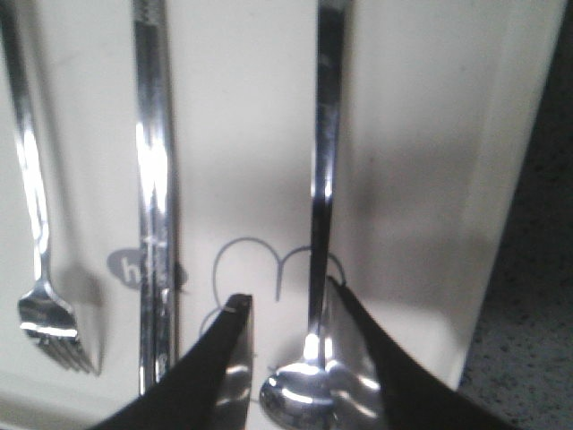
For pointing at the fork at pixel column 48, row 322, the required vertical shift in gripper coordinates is down.
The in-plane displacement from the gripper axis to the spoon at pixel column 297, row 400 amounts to 2 mm to the right and 54 mm down.
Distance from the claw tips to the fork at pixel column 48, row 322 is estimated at 100 mm.
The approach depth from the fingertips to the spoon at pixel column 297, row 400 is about 30 mm.
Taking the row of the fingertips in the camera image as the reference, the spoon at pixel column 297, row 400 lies below it.
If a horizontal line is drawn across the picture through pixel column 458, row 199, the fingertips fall below it.
